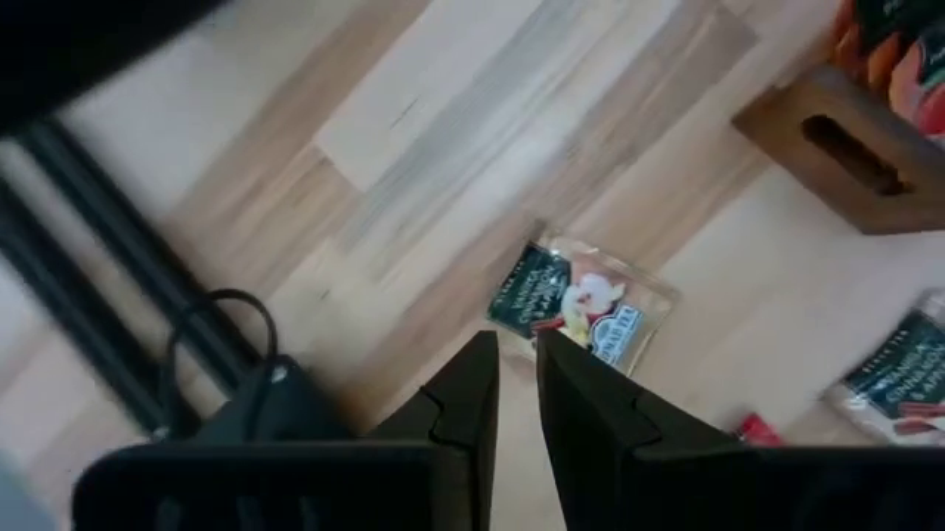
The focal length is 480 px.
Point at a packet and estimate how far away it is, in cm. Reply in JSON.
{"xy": [572, 292], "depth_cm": 22.9}
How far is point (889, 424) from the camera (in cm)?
20.5
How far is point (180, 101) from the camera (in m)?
0.27
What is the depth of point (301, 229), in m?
0.26
